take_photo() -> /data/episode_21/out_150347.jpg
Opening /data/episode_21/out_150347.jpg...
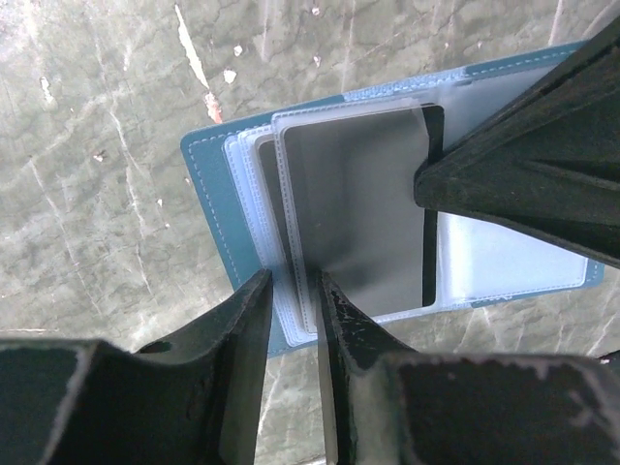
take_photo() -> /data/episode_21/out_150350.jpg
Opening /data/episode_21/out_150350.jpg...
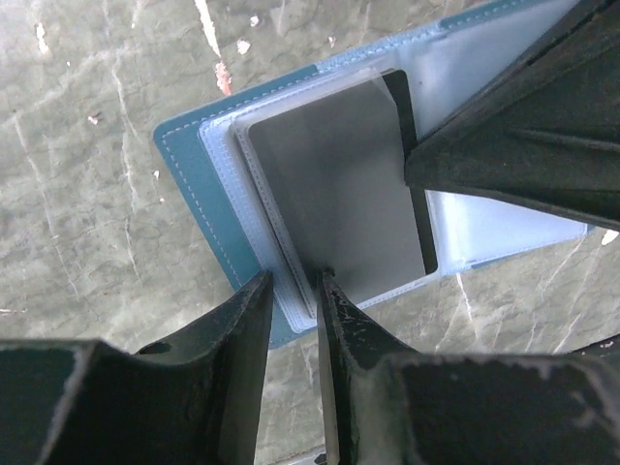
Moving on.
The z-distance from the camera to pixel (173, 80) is 124 mm.
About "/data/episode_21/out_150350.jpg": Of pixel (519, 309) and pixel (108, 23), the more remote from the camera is pixel (519, 309).
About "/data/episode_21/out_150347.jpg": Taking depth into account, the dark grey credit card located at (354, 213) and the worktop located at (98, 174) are 94 mm apart.
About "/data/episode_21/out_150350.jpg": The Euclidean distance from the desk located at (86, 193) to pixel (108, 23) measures 55 mm.
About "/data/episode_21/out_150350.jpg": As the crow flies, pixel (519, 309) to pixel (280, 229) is 143 mm.
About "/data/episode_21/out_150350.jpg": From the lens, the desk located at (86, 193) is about 130 mm away.
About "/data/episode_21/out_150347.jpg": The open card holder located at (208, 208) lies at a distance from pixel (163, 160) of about 24 mm.
